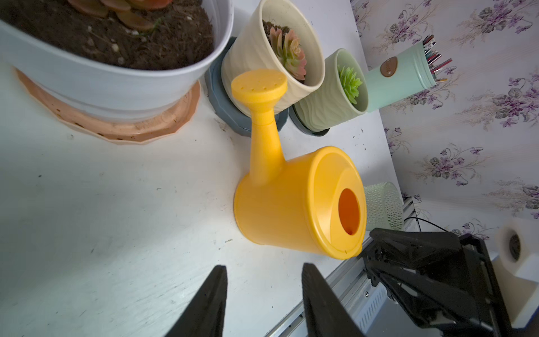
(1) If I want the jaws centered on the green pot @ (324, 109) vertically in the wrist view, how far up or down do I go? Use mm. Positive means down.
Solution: -28
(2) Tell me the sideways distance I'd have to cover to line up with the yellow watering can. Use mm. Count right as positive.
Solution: 27
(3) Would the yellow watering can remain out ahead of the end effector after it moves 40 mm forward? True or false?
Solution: True.
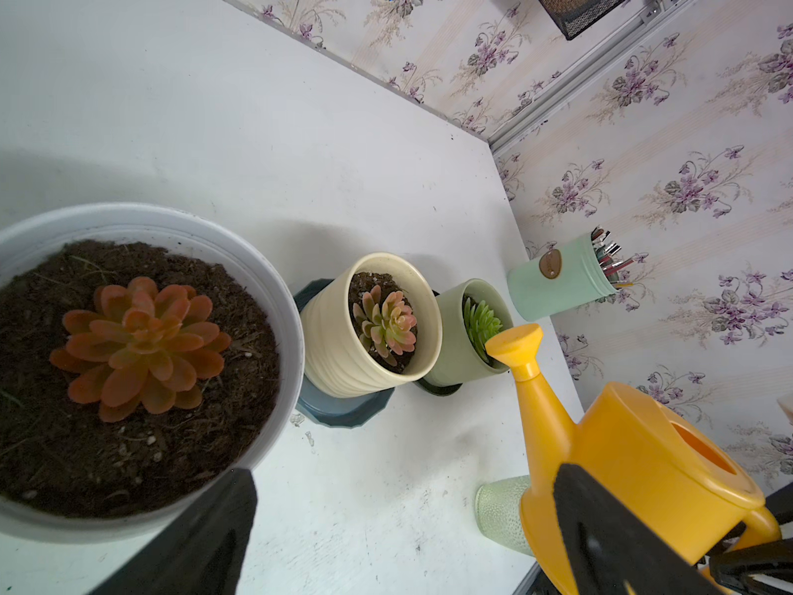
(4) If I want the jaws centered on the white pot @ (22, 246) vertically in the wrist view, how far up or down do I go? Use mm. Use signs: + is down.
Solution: -44
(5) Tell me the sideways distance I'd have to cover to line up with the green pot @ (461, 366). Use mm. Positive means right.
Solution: 56
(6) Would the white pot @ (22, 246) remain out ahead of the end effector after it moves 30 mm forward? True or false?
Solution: True.
